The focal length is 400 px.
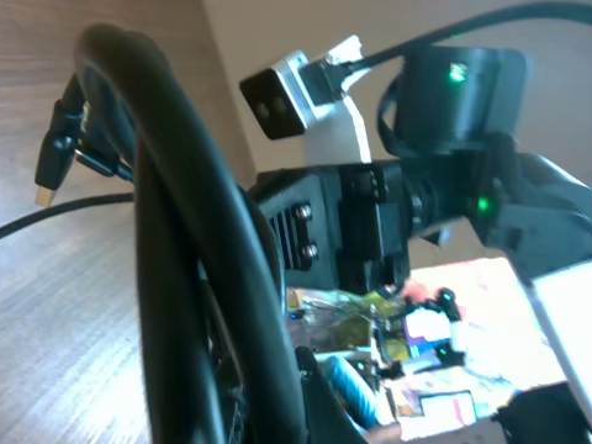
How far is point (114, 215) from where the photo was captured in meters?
0.417

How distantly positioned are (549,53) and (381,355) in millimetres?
1946

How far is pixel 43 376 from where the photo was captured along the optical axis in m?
0.304

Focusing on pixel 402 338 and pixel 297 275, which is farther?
pixel 402 338

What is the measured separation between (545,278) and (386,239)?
0.421 feet

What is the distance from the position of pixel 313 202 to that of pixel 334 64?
75mm

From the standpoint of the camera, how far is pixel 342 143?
0.235 meters

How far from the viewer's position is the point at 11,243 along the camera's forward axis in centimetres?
29.8

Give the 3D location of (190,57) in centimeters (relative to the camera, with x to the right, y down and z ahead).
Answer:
(-17.8, -27.7, 66.3)

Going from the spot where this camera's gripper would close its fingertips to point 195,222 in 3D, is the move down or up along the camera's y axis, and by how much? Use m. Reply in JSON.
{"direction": "up", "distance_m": 0.034}

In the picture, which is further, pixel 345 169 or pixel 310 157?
pixel 310 157

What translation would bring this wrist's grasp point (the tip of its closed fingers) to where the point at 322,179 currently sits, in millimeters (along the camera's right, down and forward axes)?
(20, -56, 115)

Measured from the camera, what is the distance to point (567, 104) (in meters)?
0.728

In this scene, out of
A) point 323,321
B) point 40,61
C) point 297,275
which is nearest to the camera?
point 297,275

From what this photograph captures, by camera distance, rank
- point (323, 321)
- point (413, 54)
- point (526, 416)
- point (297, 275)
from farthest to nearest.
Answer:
point (323, 321), point (526, 416), point (413, 54), point (297, 275)

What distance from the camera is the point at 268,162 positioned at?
0.871 metres

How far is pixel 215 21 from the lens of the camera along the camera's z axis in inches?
30.59

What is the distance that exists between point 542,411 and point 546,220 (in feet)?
0.758

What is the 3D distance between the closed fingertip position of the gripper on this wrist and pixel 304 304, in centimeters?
271.7

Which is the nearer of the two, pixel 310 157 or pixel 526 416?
pixel 310 157

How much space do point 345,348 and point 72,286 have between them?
231.1 cm

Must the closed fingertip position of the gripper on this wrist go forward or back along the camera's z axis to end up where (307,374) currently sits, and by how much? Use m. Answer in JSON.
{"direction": "back", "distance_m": 0.018}

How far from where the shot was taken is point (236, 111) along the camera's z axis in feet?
2.699

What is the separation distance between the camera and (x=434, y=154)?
26.0 cm

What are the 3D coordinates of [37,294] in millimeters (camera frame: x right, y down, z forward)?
(-211, 59, 312)

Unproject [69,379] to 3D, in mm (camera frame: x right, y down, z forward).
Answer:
(-193, 134, 326)

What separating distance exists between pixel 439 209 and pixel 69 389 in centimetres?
32.7
